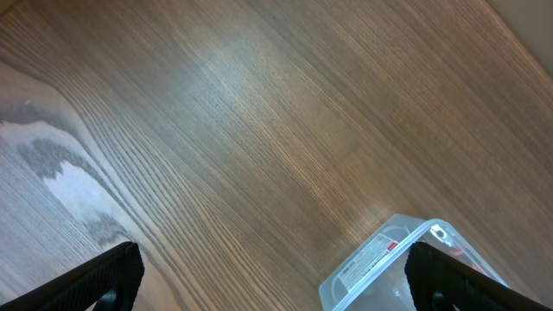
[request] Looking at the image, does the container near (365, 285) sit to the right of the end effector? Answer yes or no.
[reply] yes
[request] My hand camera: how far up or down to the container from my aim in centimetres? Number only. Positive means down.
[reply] +18.4
